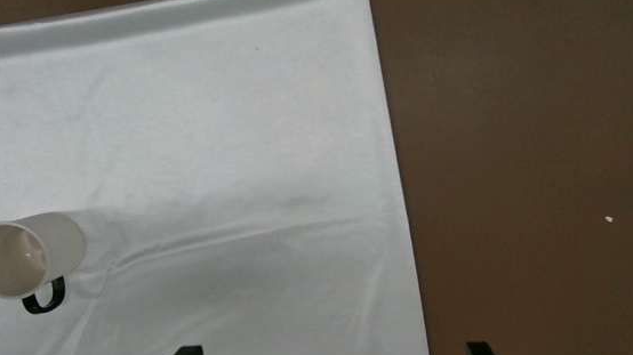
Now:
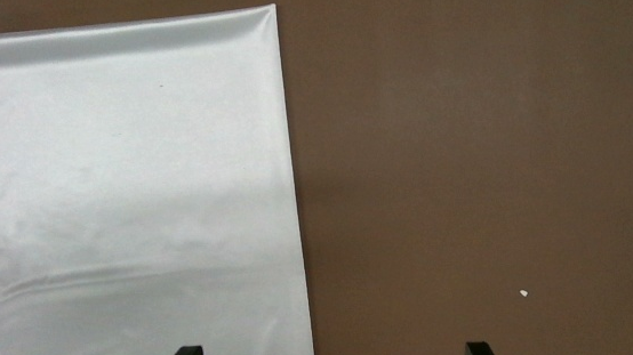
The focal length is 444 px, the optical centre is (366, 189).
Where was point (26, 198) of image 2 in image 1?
[132, 169]
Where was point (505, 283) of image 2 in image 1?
[593, 211]
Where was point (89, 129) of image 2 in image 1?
[189, 97]
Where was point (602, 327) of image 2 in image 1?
out of view
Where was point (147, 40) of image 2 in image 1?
[240, 4]
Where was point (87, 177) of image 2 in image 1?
[190, 144]
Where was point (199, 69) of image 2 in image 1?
[292, 29]
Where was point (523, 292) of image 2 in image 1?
[610, 218]
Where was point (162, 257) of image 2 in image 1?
[269, 215]
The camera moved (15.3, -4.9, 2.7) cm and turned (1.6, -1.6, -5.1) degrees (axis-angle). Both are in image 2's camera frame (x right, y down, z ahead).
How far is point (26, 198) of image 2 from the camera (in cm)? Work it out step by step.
In image 1: (132, 169)
Lens distortion: small
Without the rotation = (132, 169) rotated by (-1.6, 1.6, 5.1) degrees = (150, 162)
Disparity in x = 150 − 26 = 124 px
Pixels from centre = 150 − 366 = -216 px
Depth = (focal length × move right − pixels from centre × move ahead) ÷ disparity = (444 × 15.3 − (-216) × 2.7) ÷ 124 = (6793.2 − (-583.2)) ÷ 124 = 7376.4 ÷ 124 = 59.5 cm
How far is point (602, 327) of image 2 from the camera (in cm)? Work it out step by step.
In image 1: out of view, so can't triangulate
Estimated depth ≈ 60.2 cm
